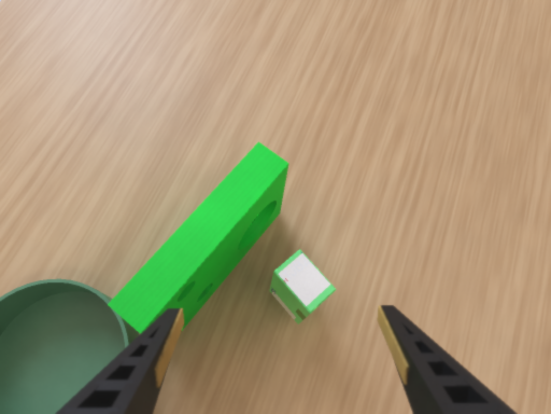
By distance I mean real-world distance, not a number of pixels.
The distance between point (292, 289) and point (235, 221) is 50 millimetres.
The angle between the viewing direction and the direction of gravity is 22 degrees.
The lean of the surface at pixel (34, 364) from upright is 90 degrees.
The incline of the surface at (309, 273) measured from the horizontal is 0 degrees.
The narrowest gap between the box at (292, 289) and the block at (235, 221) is 30 millimetres.
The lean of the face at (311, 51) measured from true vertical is 90 degrees.
